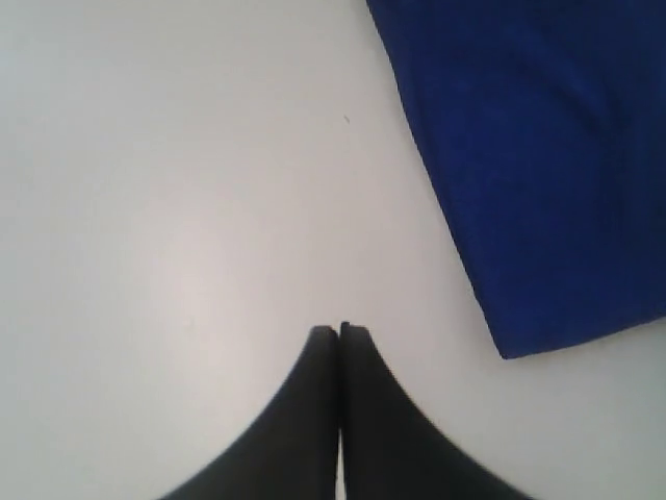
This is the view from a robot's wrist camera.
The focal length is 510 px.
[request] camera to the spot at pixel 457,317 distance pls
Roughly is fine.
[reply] 0.32 m
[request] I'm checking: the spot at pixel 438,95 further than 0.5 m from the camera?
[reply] Nope
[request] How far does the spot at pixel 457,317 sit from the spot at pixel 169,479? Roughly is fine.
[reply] 0.21 m
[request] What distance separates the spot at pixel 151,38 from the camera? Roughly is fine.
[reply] 0.34 m
